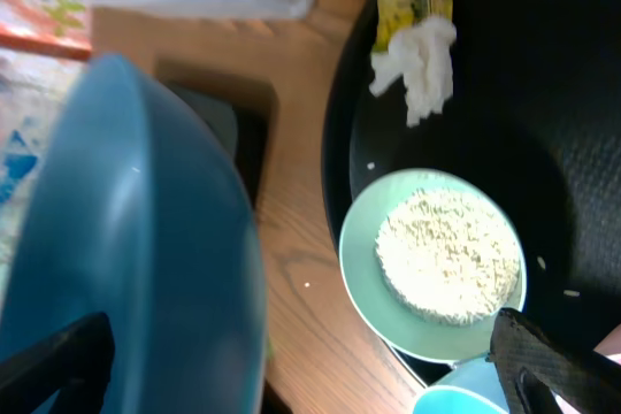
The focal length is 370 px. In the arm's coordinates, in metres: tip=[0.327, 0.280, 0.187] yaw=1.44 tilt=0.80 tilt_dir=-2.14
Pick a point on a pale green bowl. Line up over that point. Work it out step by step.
Pale green bowl: pixel (435, 343)
Where the gripper would land: (506, 238)
Gap right in the picture ≈ -0.033 m
Gap up in the picture ≈ -0.071 m
Picture right, in the arm's axes = (cos(yaw), sin(yaw)) = (cos(1.44), sin(1.44)) = (0.130, 0.991)
Picture up, in the arm's axes = (-sin(yaw), cos(yaw)) = (-0.991, 0.130)
Move = gap right * picture right + gap up * picture up = -0.033 * (0.130, 0.991) + (-0.071) * (-0.991, 0.130) = (0.066, -0.042) m
New position = tip + move = (0.327, 0.280) + (0.066, -0.042) = (0.393, 0.238) m
Length of the move = sqrt(0.066^2 + (-0.042)^2) = 0.078 m
Lined up to begin with (within 0.02 m)? 0.078 >= 0.02, so no
